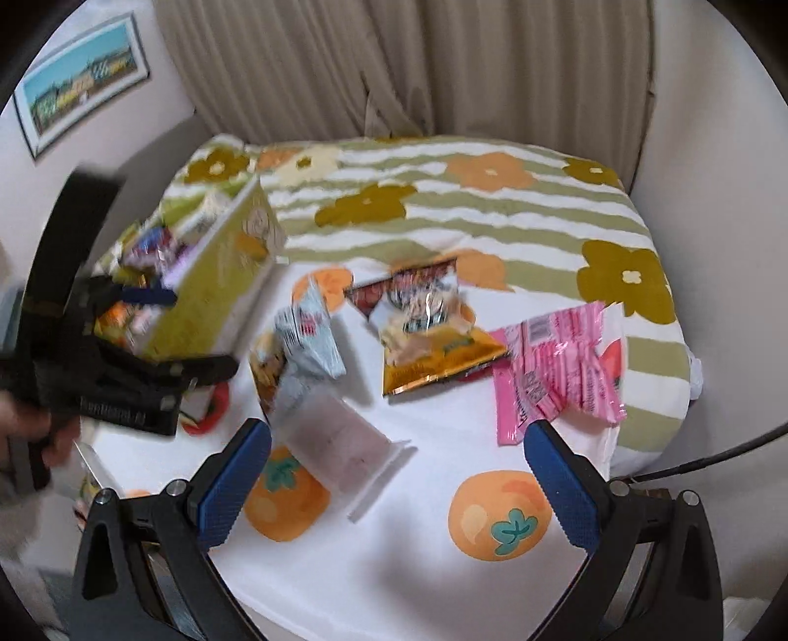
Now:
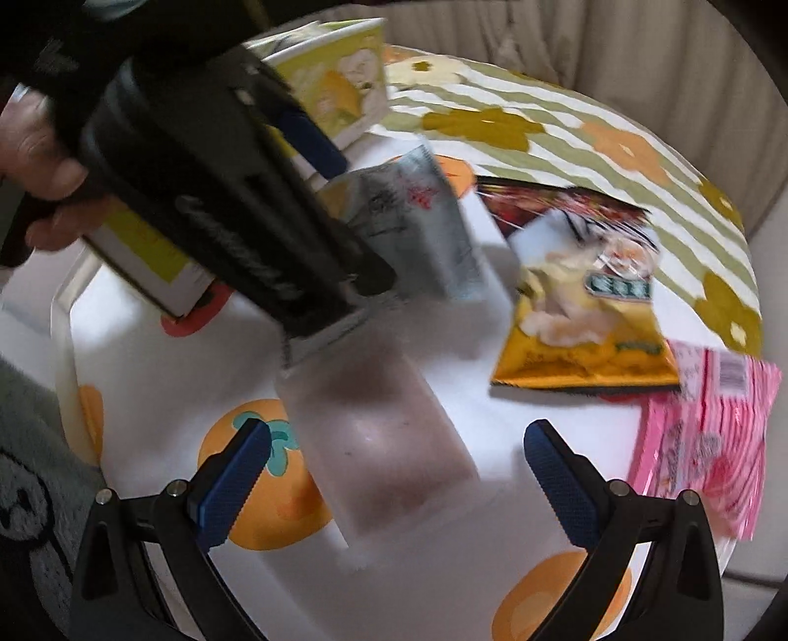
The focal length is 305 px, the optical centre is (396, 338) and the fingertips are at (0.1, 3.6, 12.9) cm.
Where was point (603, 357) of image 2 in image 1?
[438, 359]
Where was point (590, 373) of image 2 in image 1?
[439, 370]
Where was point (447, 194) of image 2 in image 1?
[324, 314]
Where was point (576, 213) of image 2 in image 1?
[399, 290]
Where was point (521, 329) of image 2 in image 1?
[387, 363]
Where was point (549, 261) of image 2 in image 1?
[389, 323]
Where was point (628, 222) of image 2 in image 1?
[437, 276]
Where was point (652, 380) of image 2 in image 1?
[484, 358]
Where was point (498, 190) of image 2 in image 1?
[356, 295]
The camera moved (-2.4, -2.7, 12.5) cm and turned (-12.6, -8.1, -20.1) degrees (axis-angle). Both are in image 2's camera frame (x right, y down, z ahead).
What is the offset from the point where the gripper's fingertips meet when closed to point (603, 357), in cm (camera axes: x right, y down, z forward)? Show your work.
Match in image 1: (438, 359)
Lens distortion: too large to triangulate
Estimated depth ≈ 11.4 cm
Right of the camera ≈ 9.3 cm
Down from the camera ≈ 0.9 cm
From the fingertips = (right, down, depth) - fingertips = (9.3, 0.9, 11.4) - (0.1, 3.6, 12.9) = (9.2, -2.7, -1.5) cm
Is that point where the fingertips would close? no
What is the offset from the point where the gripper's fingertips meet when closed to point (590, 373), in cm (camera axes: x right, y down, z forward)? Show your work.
Match in image 1: (439, 370)
Lens distortion: too large to triangulate
Estimated depth ≈ 12.2 cm
Right of the camera ≈ 9.2 cm
Down from the camera ≈ 1.6 cm
From the fingertips = (right, down, depth) - fingertips = (9.2, 1.6, 12.2) - (0.1, 3.6, 12.9) = (9.1, -2.0, -0.7) cm
Is that point where the fingertips would close? no
